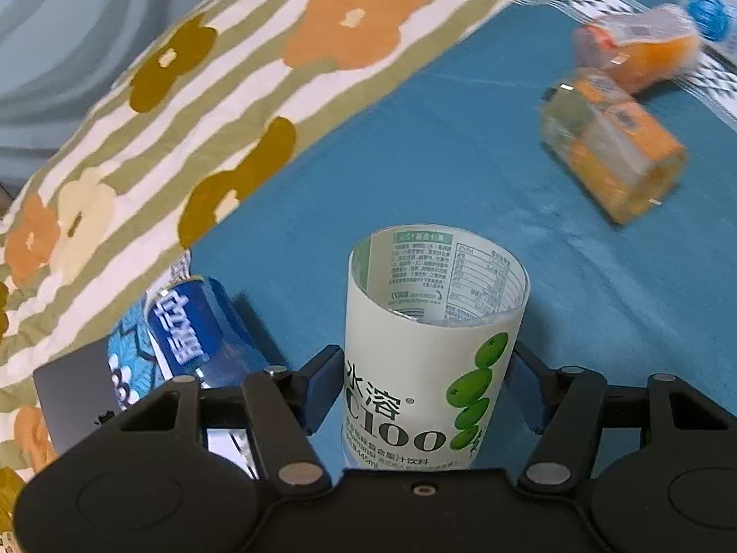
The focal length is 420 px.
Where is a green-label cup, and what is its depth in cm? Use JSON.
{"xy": [438, 299], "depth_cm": 15.3}
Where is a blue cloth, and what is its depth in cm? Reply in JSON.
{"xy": [732, 289], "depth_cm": 20.6}
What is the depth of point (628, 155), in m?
0.192
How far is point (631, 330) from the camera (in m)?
0.216
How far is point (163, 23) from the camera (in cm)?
102.5
